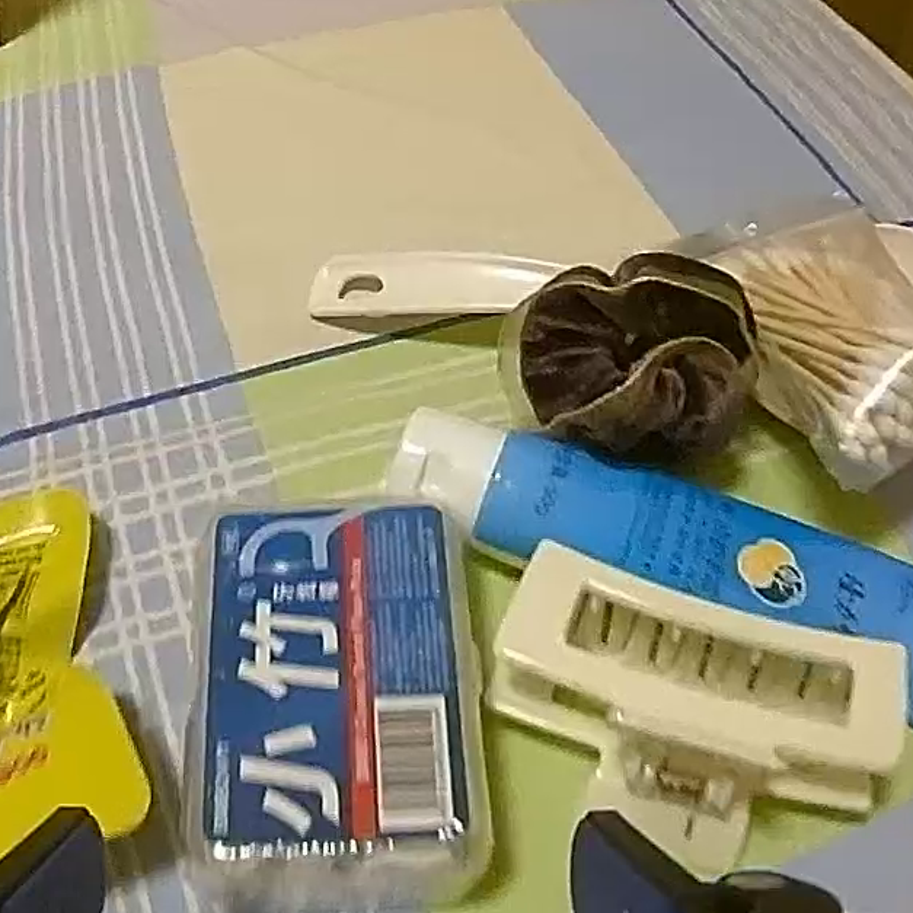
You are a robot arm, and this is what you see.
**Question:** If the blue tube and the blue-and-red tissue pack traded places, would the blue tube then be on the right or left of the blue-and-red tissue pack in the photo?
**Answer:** left

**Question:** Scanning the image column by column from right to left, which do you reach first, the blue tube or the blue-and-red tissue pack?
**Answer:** the blue tube

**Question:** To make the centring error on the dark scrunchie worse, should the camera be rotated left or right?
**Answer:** left

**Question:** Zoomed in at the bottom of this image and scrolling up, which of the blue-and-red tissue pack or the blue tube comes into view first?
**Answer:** the blue-and-red tissue pack

